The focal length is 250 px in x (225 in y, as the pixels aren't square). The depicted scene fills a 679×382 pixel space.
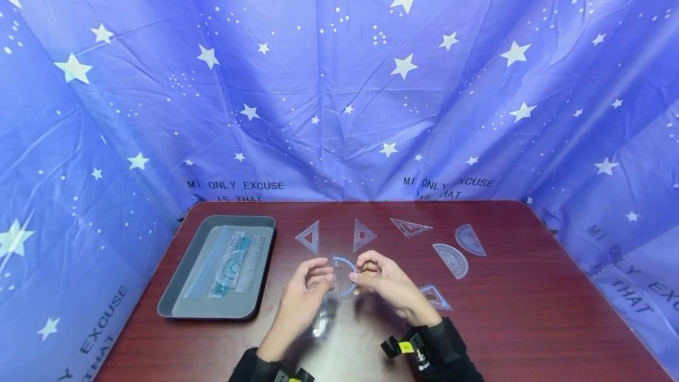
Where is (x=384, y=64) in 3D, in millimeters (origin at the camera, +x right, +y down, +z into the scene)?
(96, -281, 502)

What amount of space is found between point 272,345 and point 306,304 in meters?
0.071

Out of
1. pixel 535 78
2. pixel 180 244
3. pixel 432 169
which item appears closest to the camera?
pixel 535 78

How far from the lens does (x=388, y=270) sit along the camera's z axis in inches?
16.67

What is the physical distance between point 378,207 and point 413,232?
0.133 meters

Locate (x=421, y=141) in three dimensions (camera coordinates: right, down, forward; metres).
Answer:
(0.221, -0.142, 0.647)

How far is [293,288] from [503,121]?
57.2 centimetres

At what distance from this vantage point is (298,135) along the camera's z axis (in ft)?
1.921

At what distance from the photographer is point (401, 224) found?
0.689m

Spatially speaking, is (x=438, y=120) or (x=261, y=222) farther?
(x=261, y=222)

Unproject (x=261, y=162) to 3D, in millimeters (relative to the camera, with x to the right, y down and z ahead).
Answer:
(-198, -84, 667)

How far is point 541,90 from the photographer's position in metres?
0.494

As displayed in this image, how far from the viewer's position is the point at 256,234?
65.5 cm

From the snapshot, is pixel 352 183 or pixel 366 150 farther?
pixel 352 183

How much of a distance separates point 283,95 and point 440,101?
0.338 m

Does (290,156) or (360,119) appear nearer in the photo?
(360,119)

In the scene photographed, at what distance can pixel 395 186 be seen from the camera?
733mm

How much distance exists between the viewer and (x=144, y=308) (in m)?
0.508

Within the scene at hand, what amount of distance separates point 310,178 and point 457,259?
435mm

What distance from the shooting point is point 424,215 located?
72.9 centimetres

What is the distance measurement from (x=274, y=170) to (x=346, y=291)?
0.402 metres

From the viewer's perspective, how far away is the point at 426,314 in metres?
0.375

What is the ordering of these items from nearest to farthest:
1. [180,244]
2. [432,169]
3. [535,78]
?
[535,78] → [180,244] → [432,169]
